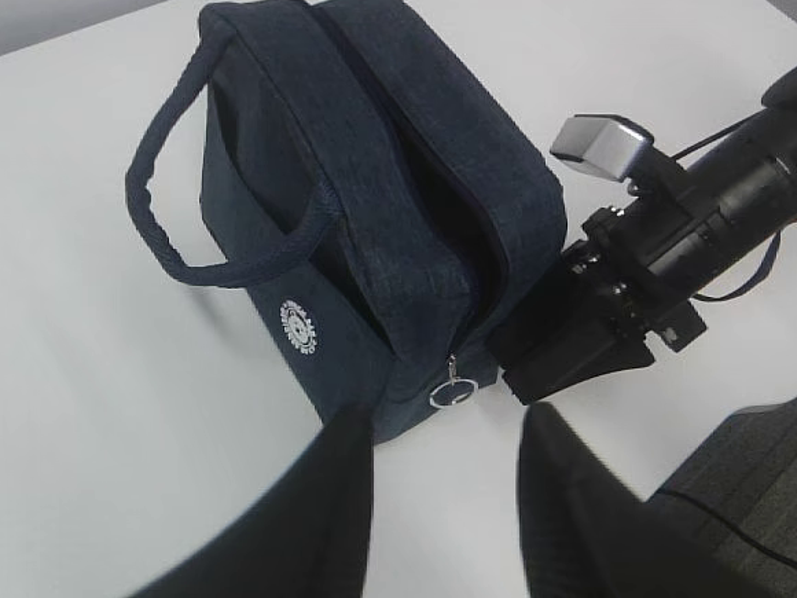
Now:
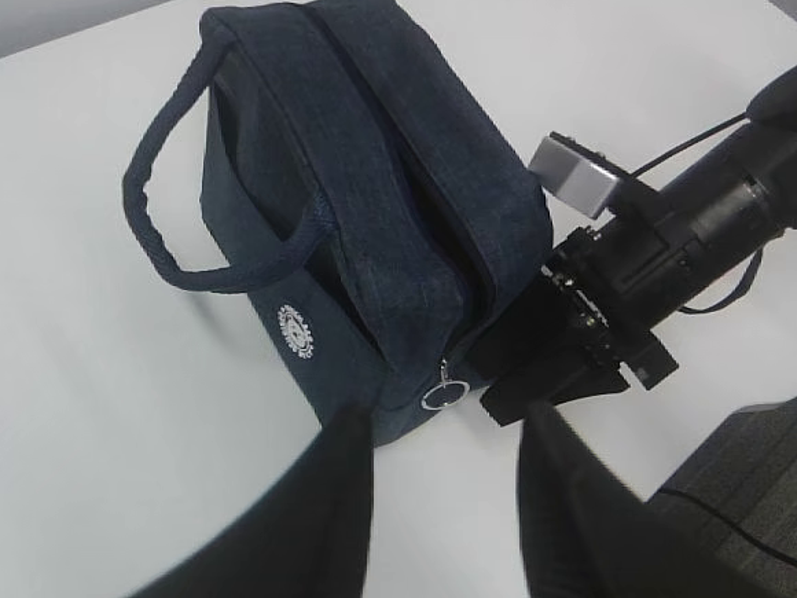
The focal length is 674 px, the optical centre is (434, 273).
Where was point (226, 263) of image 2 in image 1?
[226, 259]
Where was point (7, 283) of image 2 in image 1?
[6, 282]
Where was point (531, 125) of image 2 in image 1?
[531, 125]
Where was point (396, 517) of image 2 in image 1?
[397, 516]
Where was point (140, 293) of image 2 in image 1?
[140, 292]
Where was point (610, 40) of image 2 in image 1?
[610, 40]
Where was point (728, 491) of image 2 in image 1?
[727, 492]
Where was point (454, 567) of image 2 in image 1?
[455, 566]
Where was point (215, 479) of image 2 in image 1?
[215, 478]
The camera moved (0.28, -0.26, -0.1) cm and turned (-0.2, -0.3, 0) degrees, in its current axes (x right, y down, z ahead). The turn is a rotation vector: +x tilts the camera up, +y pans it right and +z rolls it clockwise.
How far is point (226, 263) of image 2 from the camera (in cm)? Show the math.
In image 1: (226, 259)
Lens distortion: small
Without the rotation = (226, 259) rotated by (0.2, 0.3, 0) degrees = (230, 257)
Parallax in y = 257 - 263 = -6 px, too small to triangulate
Depth: about 48.5 cm
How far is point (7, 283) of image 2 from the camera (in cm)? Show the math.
In image 1: (6, 282)
Lens distortion: small
Without the rotation = (6, 282) rotated by (0.2, 0.3, 0) degrees = (11, 280)
Parallax in x = 11 - 7 = 4 px, too small to triangulate
Depth: about 45.1 cm
